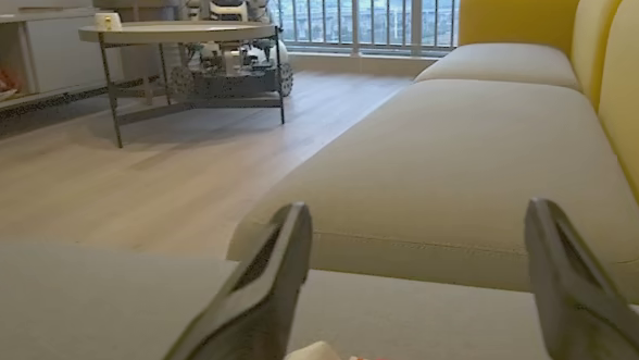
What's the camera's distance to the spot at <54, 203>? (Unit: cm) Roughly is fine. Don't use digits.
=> One hundred seventy-nine centimetres
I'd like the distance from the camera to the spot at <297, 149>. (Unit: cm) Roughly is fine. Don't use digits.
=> Two hundred twenty centimetres
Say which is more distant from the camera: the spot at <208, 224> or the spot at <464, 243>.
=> The spot at <208, 224>
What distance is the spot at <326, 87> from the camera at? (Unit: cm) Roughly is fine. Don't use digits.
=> Three hundred fifty-four centimetres
